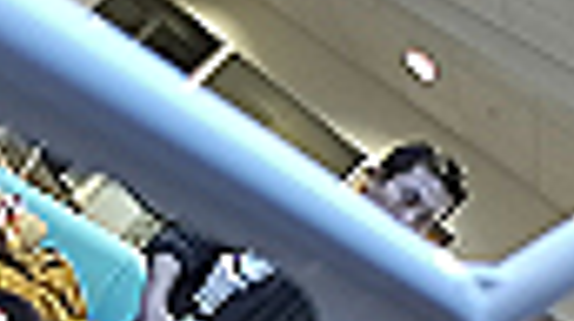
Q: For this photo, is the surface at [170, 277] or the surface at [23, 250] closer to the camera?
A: the surface at [170, 277]
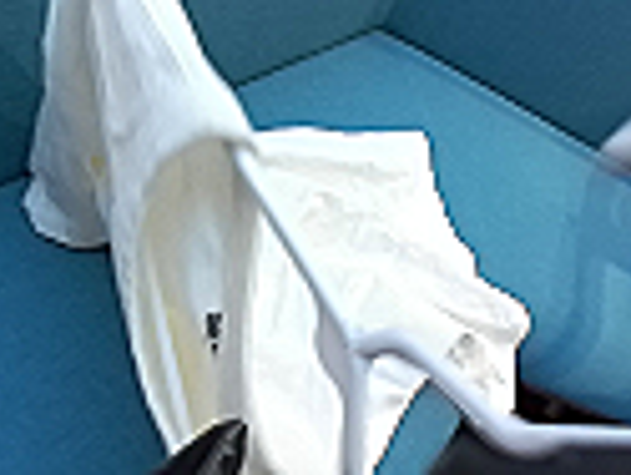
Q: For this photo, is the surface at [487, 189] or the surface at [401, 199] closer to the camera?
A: the surface at [401, 199]
